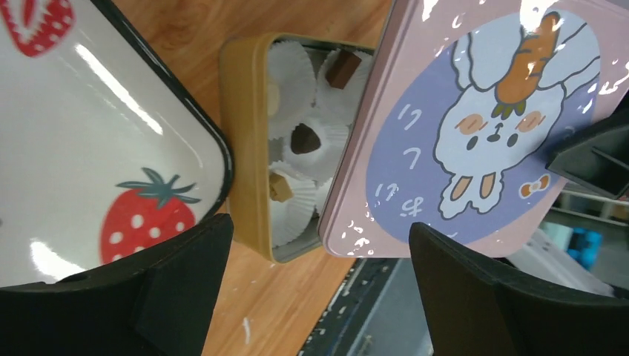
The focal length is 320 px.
lateral offset of the lid located at (498,73) from the gripper fingers?
Answer: Estimate: 9.6 centimetres to the right.
Approach-axis distance from fingertips to the lid located at (498,73), please.
Answer: About 7.4 centimetres.
